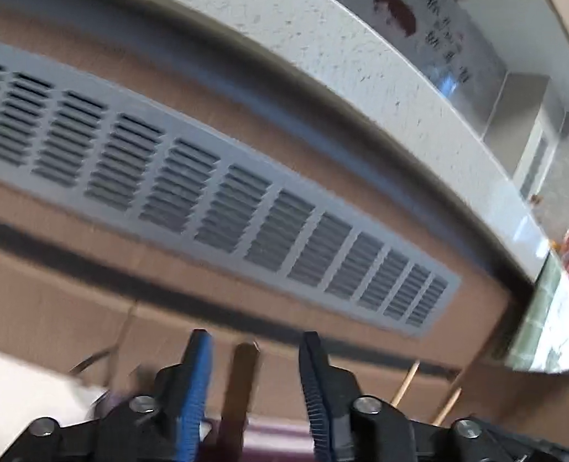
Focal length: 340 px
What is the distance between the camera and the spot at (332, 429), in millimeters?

71

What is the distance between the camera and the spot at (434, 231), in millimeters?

287

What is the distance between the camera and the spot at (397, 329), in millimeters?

315

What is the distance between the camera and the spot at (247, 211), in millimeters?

217

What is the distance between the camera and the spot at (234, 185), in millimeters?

208

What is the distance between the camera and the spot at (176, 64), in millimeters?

171

